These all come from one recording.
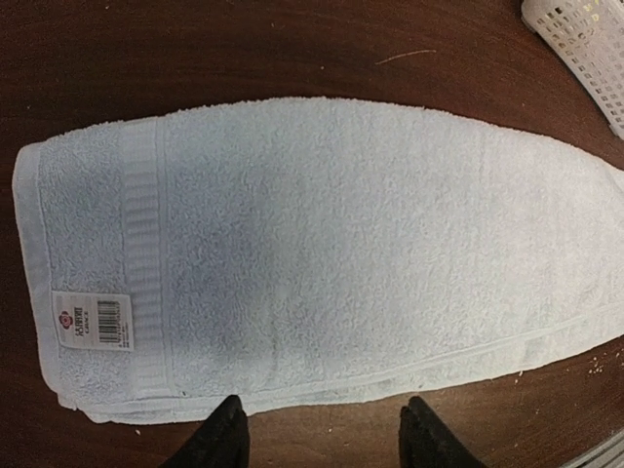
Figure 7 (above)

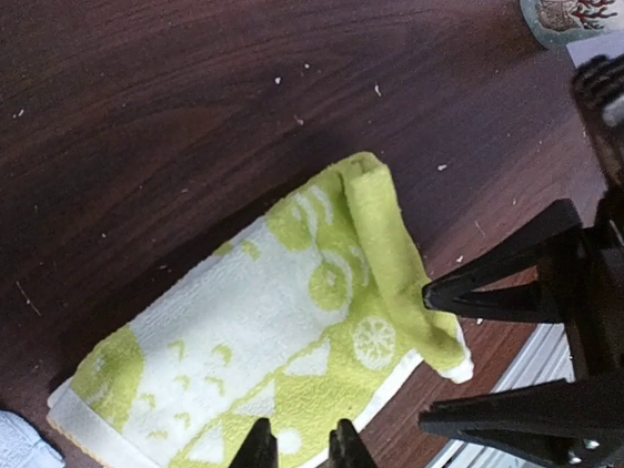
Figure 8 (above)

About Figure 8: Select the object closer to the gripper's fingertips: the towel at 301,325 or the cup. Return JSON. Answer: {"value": "towel"}
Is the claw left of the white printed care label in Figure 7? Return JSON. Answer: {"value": false}
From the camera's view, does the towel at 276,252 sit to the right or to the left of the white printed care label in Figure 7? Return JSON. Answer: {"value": "right"}
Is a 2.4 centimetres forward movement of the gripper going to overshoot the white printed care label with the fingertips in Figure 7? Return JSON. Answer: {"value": false}
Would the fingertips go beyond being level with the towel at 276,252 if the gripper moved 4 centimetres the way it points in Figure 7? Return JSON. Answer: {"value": false}
